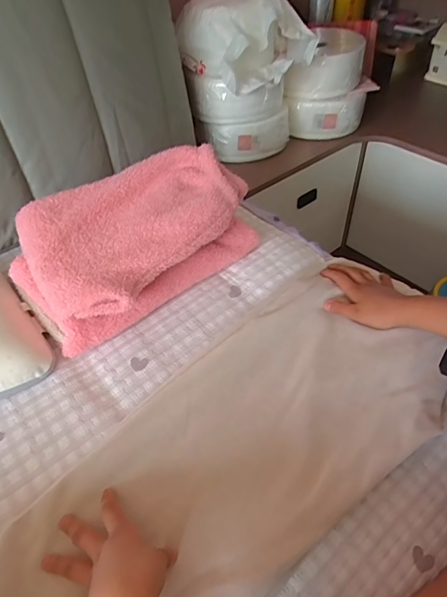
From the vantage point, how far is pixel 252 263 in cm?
69.5

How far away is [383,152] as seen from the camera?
3.918 ft

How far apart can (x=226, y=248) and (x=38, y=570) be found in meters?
0.486

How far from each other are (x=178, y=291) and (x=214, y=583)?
0.387m

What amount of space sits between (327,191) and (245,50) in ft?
1.746

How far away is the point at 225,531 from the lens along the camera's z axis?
414 mm

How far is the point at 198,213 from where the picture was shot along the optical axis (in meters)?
0.595

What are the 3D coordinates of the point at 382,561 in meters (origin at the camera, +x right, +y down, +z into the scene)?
(0.169, 0.279, 0.418)

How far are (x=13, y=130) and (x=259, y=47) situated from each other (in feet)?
1.850

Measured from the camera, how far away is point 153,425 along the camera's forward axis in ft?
1.591

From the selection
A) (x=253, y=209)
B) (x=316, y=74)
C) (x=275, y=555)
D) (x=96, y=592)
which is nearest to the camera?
(x=96, y=592)

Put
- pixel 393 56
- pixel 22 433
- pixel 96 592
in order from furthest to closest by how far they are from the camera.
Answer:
pixel 393 56, pixel 22 433, pixel 96 592

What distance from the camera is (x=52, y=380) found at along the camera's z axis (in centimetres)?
55.9

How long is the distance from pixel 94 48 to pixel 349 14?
114.2 centimetres

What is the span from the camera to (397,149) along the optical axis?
45.60 inches

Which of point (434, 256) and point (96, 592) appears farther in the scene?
point (434, 256)

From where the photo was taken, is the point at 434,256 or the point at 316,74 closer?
the point at 316,74

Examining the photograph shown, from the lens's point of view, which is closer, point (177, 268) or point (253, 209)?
point (177, 268)

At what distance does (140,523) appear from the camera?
0.425 meters

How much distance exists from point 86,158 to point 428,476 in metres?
0.735

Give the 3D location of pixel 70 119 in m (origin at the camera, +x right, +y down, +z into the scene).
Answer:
(-0.265, -0.309, 0.710)

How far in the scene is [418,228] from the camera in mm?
1281

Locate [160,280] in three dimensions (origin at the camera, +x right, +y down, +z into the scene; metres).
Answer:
(-0.094, -0.026, 0.604)
